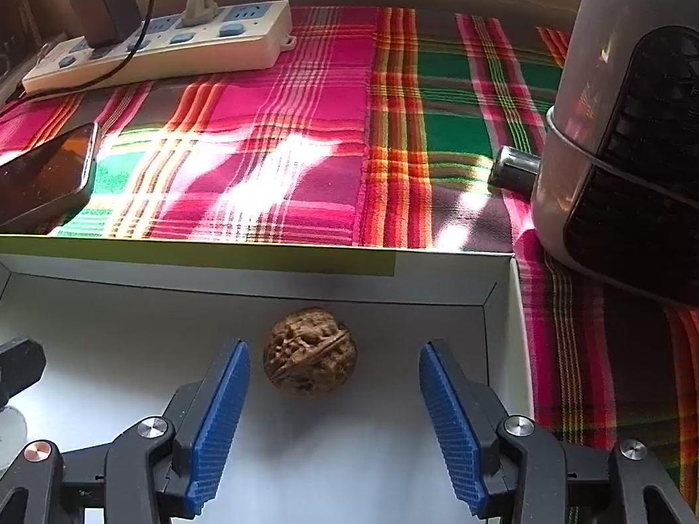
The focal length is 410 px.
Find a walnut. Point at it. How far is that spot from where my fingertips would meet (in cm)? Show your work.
Where the fingertips would meet: at (334, 358), depth ≈ 12.9 cm
Walnut: at (310, 351), depth ≈ 11.7 cm
Forward = object depth - fingertip depth = 11.7 - 12.9 = -1.2 cm
Right of the fingertips ≈ -0.7 cm
Down from the fingertips ≈ -0.6 cm
Total distance = √(forward² + right² + down²) = √((-1.2)² + (-0.7)² + (-0.6)²) = 1.5 cm
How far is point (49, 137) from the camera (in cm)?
25.1
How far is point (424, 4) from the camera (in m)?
0.34
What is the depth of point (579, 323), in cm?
13.9
